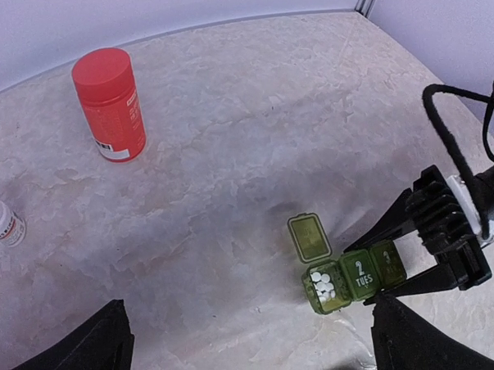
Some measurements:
Operator: Which way across the photo must the small white bottle seen at (5, 226) be dragged so that it reaches the orange-red bottle seen at (101, 74)? Answer right or left.
Robot: right
Operator: To bring the small white bottle seen at (5, 226) over to the orange-red bottle seen at (101, 74), does the robot need to move it down or up in the image?
Robot: up
